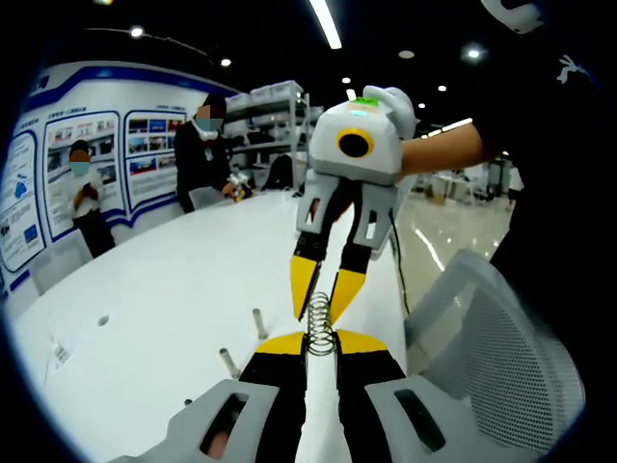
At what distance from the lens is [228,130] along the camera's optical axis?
2.784m

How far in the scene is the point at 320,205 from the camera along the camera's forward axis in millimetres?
172

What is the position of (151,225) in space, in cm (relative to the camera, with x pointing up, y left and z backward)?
(12.9, 184.4, -178.2)

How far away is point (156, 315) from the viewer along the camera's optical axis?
30.7 cm

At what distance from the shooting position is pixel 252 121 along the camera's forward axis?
10.698ft

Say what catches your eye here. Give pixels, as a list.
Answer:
- spring (318,327)

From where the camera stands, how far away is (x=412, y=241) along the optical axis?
2.436 meters

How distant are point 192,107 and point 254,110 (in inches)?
35.43

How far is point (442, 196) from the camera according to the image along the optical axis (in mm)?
3915

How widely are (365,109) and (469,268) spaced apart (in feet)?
0.785

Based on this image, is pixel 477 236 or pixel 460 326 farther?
pixel 477 236

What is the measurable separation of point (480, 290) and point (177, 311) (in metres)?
0.521

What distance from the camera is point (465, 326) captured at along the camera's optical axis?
19.9 centimetres

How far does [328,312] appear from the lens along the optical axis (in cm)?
14.0

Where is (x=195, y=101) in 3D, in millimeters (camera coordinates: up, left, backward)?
(1866, 1649, -2015)

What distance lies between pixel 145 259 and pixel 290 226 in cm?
59.2

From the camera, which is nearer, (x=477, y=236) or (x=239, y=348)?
(x=239, y=348)
